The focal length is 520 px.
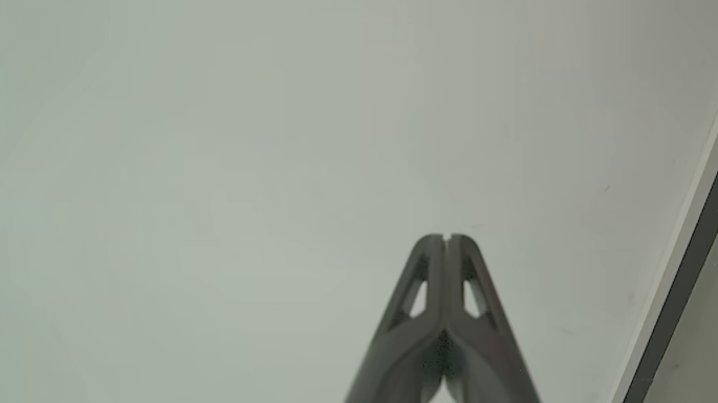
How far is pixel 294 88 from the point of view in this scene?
667 mm

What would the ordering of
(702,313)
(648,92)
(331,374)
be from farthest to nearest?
(331,374)
(702,313)
(648,92)

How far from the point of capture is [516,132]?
66.4cm

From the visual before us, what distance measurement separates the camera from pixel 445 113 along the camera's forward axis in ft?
2.170

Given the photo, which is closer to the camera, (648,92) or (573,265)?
(648,92)

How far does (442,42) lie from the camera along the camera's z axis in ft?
2.026

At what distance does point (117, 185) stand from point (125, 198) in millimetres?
20

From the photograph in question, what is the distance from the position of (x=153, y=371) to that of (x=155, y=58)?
547mm

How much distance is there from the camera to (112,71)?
0.680m

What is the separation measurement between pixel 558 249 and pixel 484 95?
0.898ft

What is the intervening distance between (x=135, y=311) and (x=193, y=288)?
0.109 m

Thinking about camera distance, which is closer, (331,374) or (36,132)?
(36,132)

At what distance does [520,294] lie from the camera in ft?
2.609

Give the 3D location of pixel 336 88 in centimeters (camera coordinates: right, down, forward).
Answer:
(-2.6, -14.1, 66.1)

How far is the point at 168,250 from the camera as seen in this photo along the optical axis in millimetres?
809

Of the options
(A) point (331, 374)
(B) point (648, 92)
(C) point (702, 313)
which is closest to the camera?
(B) point (648, 92)

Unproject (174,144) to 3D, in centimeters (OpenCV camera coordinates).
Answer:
(-23.6, -7.3, 72.2)

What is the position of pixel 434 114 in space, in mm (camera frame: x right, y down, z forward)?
(97, -113, 663)

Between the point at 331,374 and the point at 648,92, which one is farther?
the point at 331,374

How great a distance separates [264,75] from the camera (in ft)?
2.179

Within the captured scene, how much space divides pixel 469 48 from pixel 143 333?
2.241ft

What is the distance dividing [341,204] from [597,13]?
419 mm

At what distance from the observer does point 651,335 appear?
2.634 feet
